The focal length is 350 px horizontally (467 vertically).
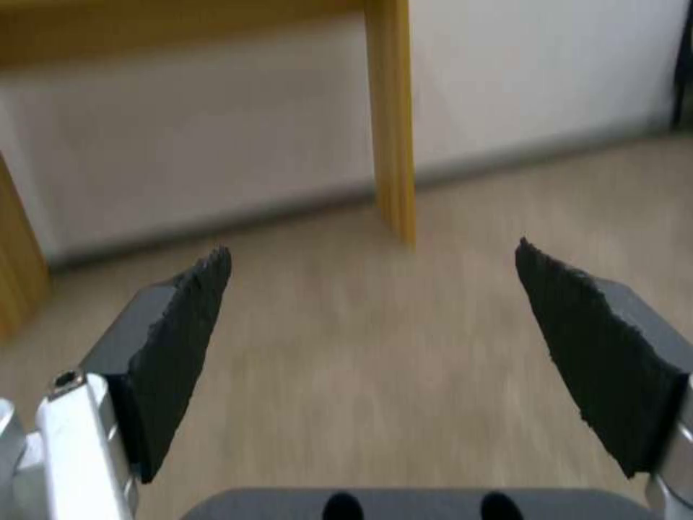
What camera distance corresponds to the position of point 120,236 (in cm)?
145.1

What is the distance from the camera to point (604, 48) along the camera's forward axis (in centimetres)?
160.3

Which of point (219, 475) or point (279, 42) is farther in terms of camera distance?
point (279, 42)

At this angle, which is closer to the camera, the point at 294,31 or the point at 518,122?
the point at 294,31

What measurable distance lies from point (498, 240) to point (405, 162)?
36.6cm

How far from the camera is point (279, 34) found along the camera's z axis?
1.328 m

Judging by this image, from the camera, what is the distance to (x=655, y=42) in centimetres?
165.5

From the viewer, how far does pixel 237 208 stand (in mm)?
1505

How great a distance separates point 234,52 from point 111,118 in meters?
0.496

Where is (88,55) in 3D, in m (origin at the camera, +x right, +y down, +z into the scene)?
(-0.874, -0.523, 1.187)

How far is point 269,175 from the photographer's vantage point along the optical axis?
1.494 m

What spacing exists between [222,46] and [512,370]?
1269 millimetres

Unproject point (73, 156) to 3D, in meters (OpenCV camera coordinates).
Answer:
(-1.035, -0.301, 1.331)

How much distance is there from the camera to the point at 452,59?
1.474 metres

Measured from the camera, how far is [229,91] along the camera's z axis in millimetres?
1378

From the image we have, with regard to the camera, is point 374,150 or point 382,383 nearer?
point 382,383

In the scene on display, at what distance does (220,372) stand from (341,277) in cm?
42.1

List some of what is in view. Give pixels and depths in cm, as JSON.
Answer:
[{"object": "wooden table leg", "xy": [394, 115], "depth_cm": 113.6}, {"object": "white wall", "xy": [216, 130], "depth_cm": 140.8}]
